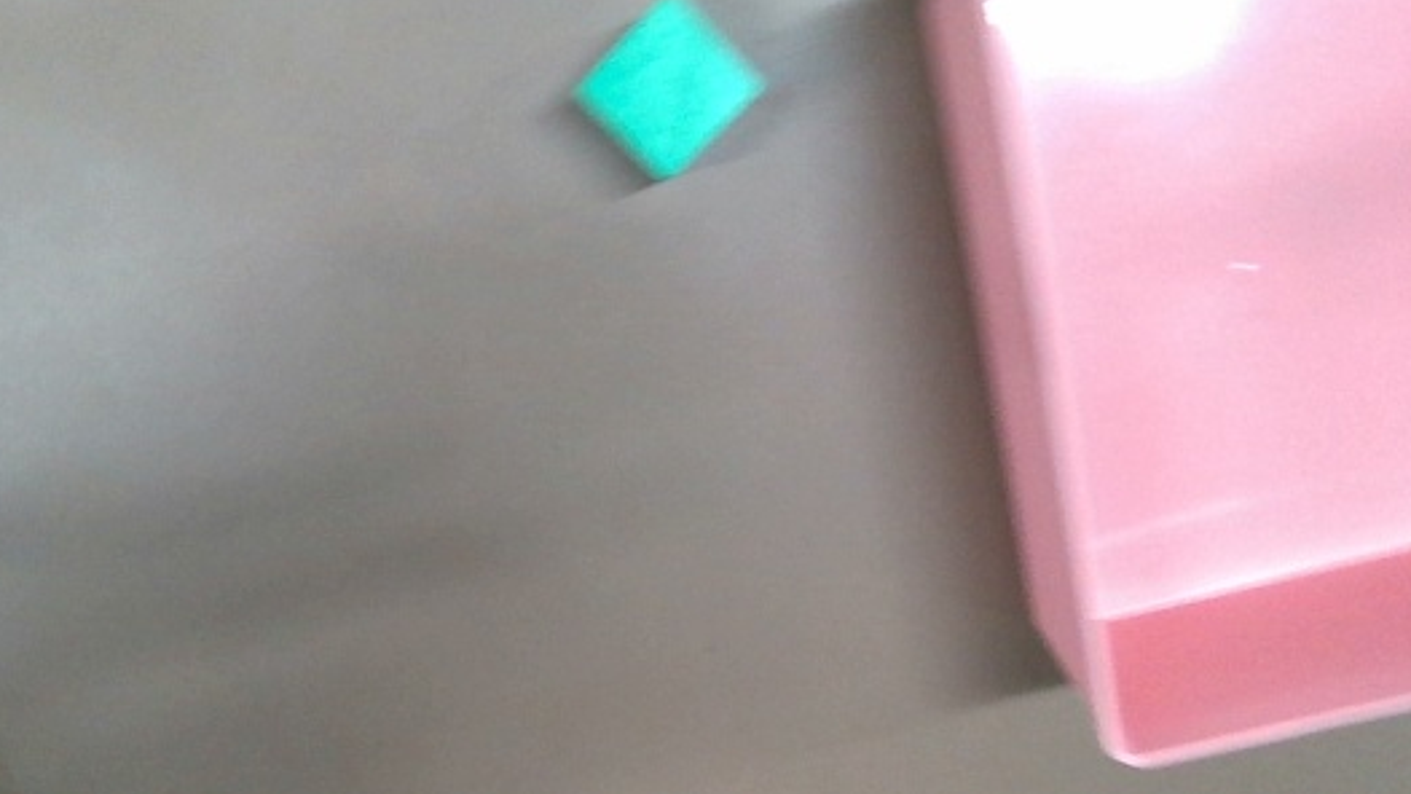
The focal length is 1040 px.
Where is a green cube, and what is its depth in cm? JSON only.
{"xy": [674, 87], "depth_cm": 38.0}
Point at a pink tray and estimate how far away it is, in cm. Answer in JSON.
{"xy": [1187, 41], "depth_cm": 41.2}
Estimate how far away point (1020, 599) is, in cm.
49.4
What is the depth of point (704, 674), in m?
0.514
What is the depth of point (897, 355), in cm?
45.9
